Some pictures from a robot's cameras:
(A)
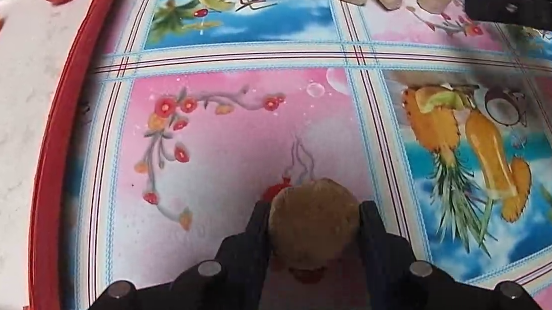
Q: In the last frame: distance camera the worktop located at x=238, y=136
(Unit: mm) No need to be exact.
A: It's about 144 mm away.
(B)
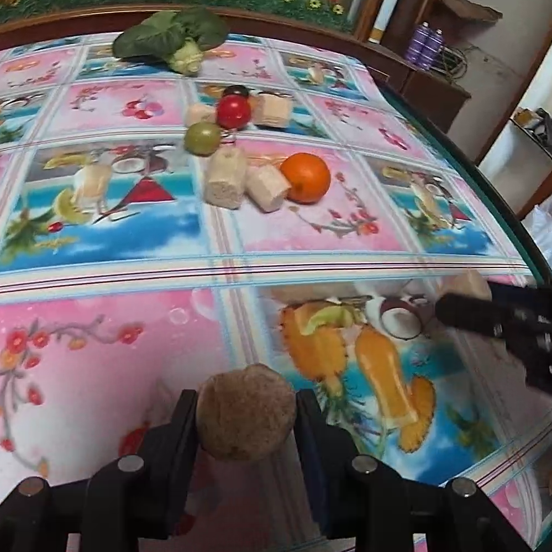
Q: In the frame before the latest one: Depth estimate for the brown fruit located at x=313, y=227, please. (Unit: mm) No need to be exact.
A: Maybe 99 mm.
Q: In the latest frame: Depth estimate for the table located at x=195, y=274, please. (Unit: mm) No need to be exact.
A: About 174 mm from the camera.
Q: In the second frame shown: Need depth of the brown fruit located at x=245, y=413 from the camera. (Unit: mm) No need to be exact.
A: Its depth is about 100 mm.
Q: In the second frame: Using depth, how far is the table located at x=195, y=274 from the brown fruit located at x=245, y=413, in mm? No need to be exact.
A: I'd say 93 mm.
